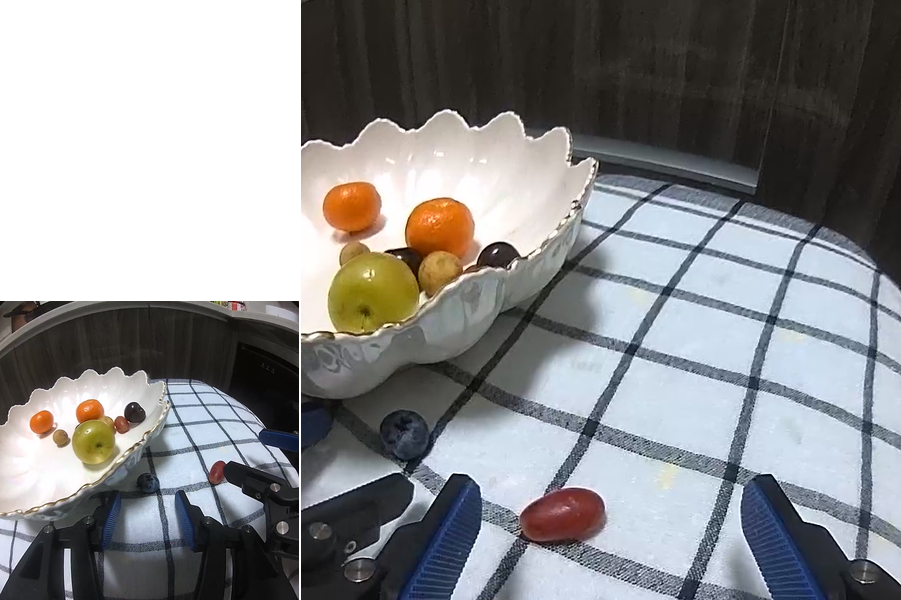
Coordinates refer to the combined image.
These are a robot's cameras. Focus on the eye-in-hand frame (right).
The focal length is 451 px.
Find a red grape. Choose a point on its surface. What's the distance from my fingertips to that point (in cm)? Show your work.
Where the fingertips would meet: pixel (614, 482), depth ≈ 12.9 cm
Red grape: pixel (563, 516), depth ≈ 14.7 cm
Ahead = object depth − fingertip depth = 14.7 − 12.9 = 1.8 cm
Right of the fingertips ≈ -1.7 cm
Down from the fingertips ≈ 1.8 cm
Distance = √(ahead² + right² + down²) = √(1.8² + (-1.7)² + 1.8²) = 3.1 cm
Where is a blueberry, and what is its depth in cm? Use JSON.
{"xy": [405, 434], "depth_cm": 16.9}
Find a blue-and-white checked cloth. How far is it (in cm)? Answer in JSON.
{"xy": [715, 381], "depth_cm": 21.0}
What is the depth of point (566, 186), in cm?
24.8
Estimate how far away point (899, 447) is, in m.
0.178
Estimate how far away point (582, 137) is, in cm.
60.2
